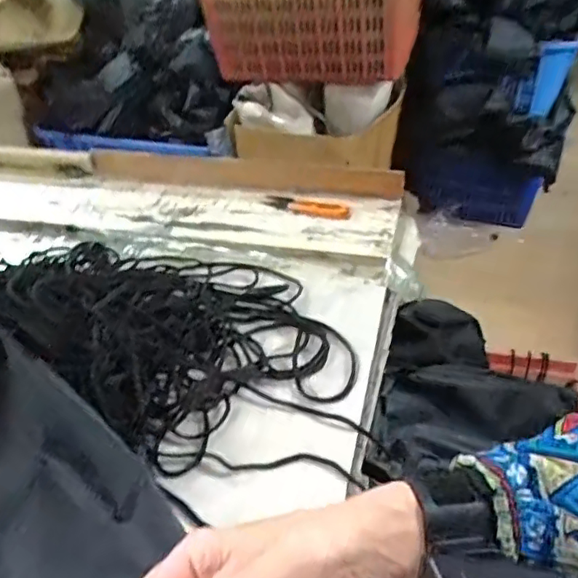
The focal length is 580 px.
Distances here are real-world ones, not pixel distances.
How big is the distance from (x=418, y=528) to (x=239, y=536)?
0.088m

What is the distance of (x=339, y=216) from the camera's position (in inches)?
23.54

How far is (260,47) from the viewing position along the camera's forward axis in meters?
1.445

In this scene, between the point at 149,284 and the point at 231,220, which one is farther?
the point at 231,220

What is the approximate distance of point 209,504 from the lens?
0.375 m

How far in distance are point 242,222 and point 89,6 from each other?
1720 mm

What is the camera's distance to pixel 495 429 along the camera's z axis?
108.8 centimetres

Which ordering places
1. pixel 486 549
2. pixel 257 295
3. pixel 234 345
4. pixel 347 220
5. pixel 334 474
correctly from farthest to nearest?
1. pixel 347 220
2. pixel 257 295
3. pixel 234 345
4. pixel 334 474
5. pixel 486 549

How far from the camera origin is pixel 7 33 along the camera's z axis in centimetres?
172.2

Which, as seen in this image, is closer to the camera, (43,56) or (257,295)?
(257,295)

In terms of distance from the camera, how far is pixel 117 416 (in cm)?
40.5

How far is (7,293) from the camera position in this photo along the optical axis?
1.454ft

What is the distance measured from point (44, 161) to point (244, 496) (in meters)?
0.514

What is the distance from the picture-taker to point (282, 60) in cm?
146.2

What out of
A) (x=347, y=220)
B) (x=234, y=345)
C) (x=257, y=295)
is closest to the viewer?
(x=234, y=345)

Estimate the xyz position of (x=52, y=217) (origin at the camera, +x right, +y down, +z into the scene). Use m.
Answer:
(-0.264, -0.080, 0.651)

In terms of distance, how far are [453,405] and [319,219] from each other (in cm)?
62.1

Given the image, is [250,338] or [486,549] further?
[250,338]

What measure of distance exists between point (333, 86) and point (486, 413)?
0.920 metres

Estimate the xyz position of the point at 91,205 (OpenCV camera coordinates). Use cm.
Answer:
(-22.3, -9.4, 65.7)

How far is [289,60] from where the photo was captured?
1.459 metres

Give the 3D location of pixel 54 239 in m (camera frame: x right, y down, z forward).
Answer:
(-0.251, -0.052, 0.622)

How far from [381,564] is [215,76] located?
1538 millimetres
